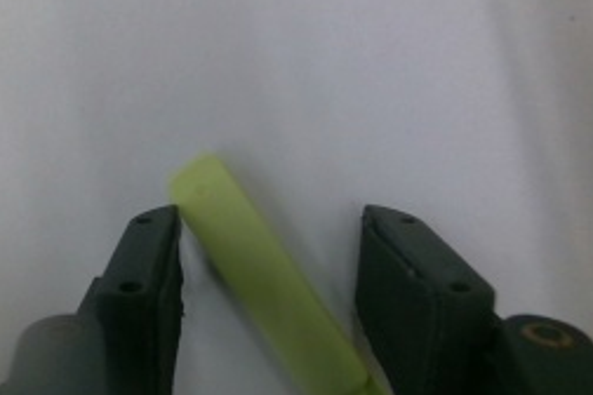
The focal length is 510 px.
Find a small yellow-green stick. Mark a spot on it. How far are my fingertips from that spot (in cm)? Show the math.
Where the fingertips would meet: pixel (265, 254), depth ≈ 11.2 cm
Small yellow-green stick: pixel (290, 316), depth ≈ 10.3 cm
Forward = object depth - fingertip depth = 10.3 - 11.2 = -0.9 cm
Right of the fingertips ≈ 0.4 cm
Down from the fingertips ≈ 1.2 cm
Total distance = √(forward² + right² + down²) = √((-0.9)² + 0.4² + 1.2²) = 1.6 cm
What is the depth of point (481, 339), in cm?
6.9
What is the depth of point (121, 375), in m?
0.07
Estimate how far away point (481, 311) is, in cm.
6.8
